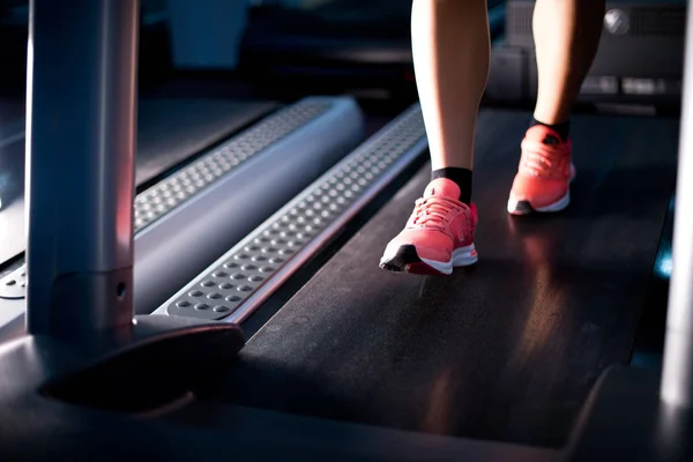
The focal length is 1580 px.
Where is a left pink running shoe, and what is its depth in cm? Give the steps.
Pixel: (434, 233)
Edge pixels: (405, 270), (459, 187)
Span in pixels = √((459 − 405)² + (270 − 187)²) = 99 px
Physical span ≈ 16.5 cm
Depth = focal length × physical span / span in pixels = 1580 × 16.5 / 99 = 263.3 cm
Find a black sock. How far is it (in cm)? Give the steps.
Pixel: (459, 179)
Edge pixels: (438, 169), (470, 192)
Span in pixels = √((470 − 438)² + (192 − 169)²) = 39 px
Physical span ≈ 6.8 cm
Depth = focal length × physical span / span in pixels = 1580 × 6.8 / 39 = 275.5 cm
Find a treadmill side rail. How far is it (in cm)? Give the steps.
Pixel: (299, 226)
Edge pixels: (191, 317), (422, 125)
Span in pixels = √((422 − 191)² + (317 − 125)²) = 300 px
Physical span ≈ 56.4 cm
Depth = focal length × physical span / span in pixels = 1580 × 56.4 / 300 = 297.0 cm
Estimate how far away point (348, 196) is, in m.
3.20
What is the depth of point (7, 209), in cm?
306.1
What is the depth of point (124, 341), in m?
2.18
